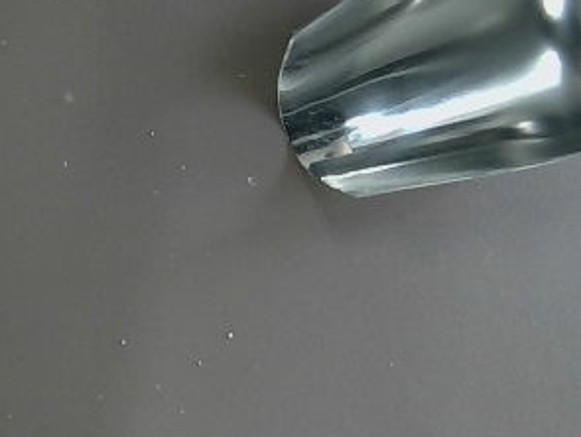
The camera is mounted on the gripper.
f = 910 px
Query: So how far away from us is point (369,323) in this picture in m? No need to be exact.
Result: 0.37 m
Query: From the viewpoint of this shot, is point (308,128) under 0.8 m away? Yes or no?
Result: Yes
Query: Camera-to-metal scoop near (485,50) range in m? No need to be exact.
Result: 0.35 m
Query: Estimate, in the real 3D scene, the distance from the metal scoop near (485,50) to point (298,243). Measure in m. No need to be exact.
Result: 0.10 m
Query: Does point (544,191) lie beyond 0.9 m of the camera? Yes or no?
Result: No
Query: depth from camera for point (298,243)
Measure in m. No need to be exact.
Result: 0.37 m
